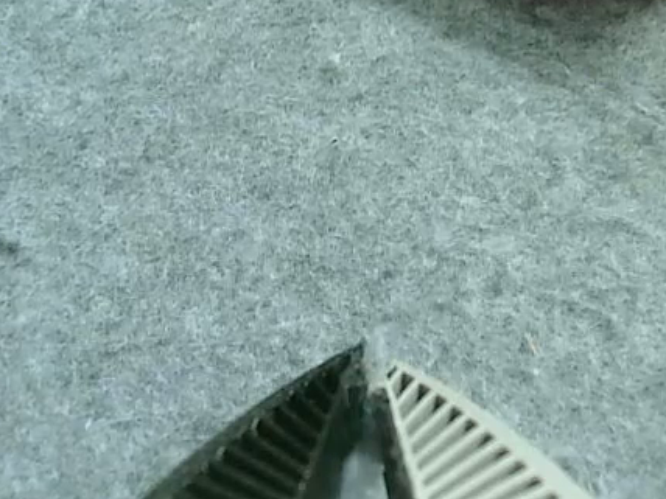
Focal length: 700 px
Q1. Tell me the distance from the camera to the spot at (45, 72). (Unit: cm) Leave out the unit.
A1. 22.4

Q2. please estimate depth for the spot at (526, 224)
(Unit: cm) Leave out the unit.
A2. 17.6

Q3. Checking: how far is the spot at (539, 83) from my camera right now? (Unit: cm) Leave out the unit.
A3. 19.2

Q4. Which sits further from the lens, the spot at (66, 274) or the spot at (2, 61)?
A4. spot at (2, 61)

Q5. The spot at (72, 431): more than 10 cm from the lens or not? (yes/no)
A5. yes

